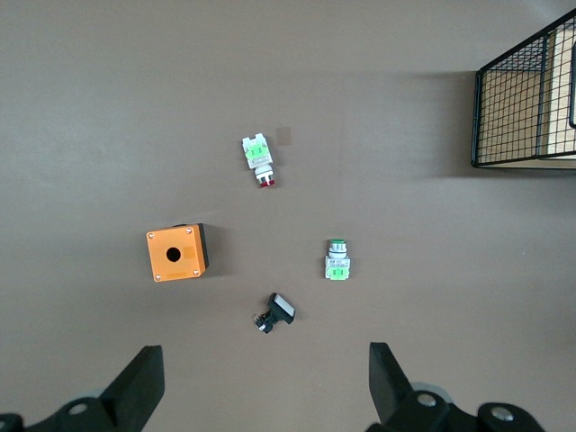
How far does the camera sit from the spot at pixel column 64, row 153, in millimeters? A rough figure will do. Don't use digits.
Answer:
five hundred sixty-four millimetres
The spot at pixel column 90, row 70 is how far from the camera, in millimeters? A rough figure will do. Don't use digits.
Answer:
five hundred fifty-three millimetres
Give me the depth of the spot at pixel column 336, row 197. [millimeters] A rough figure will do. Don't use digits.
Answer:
five hundred eighty millimetres
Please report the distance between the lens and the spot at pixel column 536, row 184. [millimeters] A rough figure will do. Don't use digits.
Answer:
five hundred eighty-six millimetres
